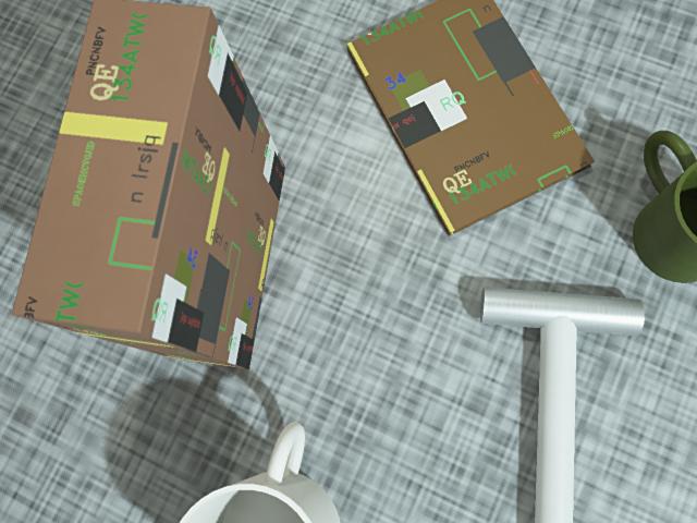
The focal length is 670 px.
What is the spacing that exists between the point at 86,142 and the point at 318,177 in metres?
0.241

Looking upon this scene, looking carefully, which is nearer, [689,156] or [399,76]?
[689,156]

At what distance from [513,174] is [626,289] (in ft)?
0.392

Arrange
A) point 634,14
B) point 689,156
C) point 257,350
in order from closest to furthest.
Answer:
point 689,156, point 257,350, point 634,14

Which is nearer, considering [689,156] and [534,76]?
[689,156]

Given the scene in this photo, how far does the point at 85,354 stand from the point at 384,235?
0.250 metres

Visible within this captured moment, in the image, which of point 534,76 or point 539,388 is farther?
point 534,76

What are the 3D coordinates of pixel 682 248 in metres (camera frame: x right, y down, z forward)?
(0.220, -0.008, 0.438)

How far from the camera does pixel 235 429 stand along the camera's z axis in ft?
1.625

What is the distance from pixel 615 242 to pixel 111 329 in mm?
374

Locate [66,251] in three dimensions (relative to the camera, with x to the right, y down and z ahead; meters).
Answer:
(-0.129, -0.005, 0.306)

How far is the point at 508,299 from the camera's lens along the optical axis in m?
0.475

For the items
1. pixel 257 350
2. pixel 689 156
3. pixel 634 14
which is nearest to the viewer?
pixel 689 156

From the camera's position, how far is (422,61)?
0.541 meters

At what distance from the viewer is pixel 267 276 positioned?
0.521 meters

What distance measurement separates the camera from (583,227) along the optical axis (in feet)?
1.672

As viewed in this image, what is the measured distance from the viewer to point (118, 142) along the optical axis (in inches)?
12.46

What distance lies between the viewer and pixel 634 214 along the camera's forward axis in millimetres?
509

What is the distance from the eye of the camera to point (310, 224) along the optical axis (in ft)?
1.731

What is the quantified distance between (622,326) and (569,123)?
0.162 m

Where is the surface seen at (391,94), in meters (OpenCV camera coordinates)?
(0.035, -0.135, 0.536)

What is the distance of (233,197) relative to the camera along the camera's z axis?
0.409m

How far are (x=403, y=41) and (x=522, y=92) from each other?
0.105 m
